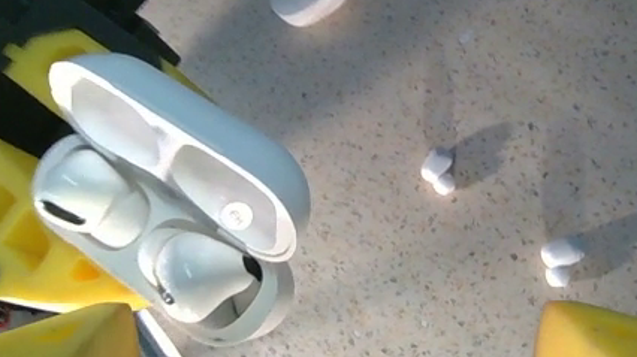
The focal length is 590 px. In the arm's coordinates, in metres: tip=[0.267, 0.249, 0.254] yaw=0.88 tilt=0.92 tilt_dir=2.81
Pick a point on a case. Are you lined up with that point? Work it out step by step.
Case: at (168, 214)
Spot straight below the gripper: (536, 342)
Gap right in the image ≈ -0.037 m
Gap up in the image ≈ 0.023 m
Image right, in the arm's axes = (cos(yaw), sin(yaw)) = (cos(0.88), sin(0.88)) = (0.637, 0.771)
Image up, in the arm's axes = (-sin(yaw), cos(yaw)) = (-0.771, 0.637)
Move = gap right × image right + gap up × image up = -0.037 × (0.637, 0.771) + 0.023 × (-0.771, 0.637) = (-0.041, -0.014) m
Goal = tip + move = (0.267, 0.249) + (-0.041, -0.014) = (0.226, 0.235) m
Length of the move = √((-0.041)² + (-0.014)²) = 0.043 m
Lined up (within 0.02 m)? 0.043 ≥ 0.02, so no
